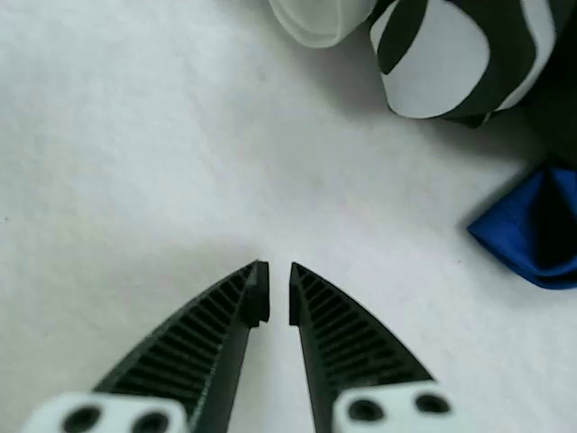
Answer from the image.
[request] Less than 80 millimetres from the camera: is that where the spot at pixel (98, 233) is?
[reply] No
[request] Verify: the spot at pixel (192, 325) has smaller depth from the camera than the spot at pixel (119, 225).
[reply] Yes
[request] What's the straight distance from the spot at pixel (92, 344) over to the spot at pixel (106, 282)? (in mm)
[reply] 24
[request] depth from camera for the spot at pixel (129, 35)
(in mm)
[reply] 177
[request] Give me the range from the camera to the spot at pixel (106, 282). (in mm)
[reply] 163
